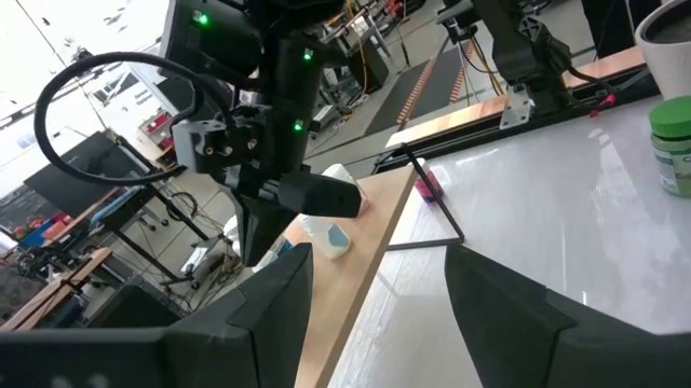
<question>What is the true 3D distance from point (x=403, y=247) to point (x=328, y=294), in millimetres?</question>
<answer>246 millimetres.</answer>
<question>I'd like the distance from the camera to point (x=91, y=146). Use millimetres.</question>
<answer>2841 millimetres.</answer>
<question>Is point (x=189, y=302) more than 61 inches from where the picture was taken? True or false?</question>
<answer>True.</answer>
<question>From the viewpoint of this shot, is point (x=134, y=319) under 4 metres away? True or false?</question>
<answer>True.</answer>
